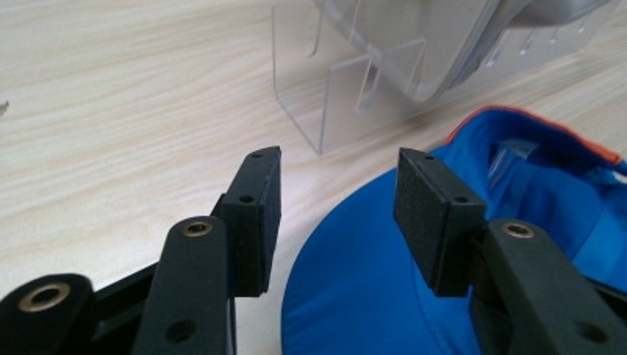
[request] How long would a straight line from the spot at pixel (17, 83) to the blue brim at (361, 286) be? Report lengths in inches.
[reply] 11in.
[request] Tell me: the spot at pixel (83, 27) or the blue brim at (361, 286), which is nearer the camera?
[reply] The blue brim at (361, 286).
[request] From where this photo was taken, how far away is the spot at pixel (155, 218)? Report lengths in inches.
[reply] 7in.
